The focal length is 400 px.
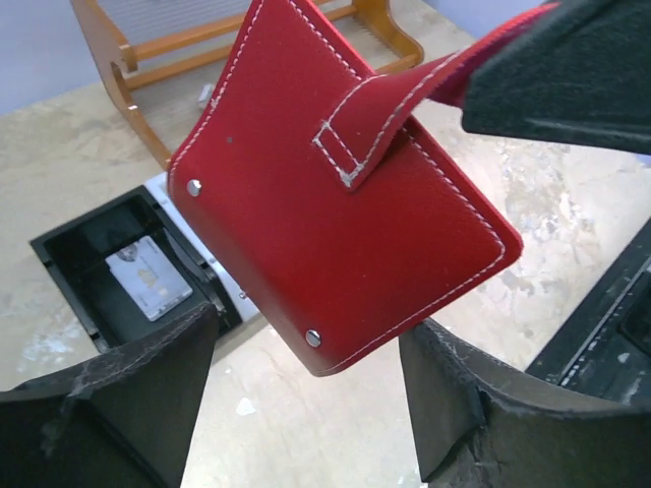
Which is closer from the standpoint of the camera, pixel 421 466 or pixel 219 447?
pixel 421 466

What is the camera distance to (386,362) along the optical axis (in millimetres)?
453

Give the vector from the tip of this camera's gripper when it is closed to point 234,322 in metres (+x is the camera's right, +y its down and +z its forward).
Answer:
(-0.092, 0.054, 0.266)

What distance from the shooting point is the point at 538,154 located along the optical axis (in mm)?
667

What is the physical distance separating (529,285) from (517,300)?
0.034m

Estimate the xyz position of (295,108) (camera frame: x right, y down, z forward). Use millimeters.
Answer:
(-10, -39, 110)

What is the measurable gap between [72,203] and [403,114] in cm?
52.5

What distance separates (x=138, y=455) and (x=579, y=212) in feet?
2.272

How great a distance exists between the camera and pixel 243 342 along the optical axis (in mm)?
439

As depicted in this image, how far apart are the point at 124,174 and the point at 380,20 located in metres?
0.531

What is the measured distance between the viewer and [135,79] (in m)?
0.579

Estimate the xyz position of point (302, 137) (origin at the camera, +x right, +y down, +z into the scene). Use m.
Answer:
(-0.008, -0.031, 0.111)

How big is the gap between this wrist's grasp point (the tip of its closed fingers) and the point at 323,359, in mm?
22

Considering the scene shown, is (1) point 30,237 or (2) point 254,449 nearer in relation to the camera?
(2) point 254,449

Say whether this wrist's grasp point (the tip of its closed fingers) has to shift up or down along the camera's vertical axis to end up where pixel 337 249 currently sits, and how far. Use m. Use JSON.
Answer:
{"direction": "up", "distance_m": 0.024}

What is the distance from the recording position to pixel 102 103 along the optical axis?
1.888 feet

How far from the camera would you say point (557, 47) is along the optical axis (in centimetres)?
7.3

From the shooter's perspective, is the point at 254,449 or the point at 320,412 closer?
the point at 254,449

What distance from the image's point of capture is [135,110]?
512mm

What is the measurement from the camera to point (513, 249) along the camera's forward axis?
0.299ft

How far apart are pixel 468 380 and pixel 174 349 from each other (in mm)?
74

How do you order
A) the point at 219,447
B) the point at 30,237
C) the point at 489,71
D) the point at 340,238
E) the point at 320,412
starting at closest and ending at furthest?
the point at 489,71
the point at 340,238
the point at 219,447
the point at 320,412
the point at 30,237

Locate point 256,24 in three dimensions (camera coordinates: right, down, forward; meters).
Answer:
(-0.021, -0.063, 0.111)

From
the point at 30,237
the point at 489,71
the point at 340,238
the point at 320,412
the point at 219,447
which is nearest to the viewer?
the point at 489,71

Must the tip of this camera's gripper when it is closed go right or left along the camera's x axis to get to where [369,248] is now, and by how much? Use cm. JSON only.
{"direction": "right", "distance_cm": 1.9}

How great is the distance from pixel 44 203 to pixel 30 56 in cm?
20.6

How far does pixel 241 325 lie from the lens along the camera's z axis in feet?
1.469
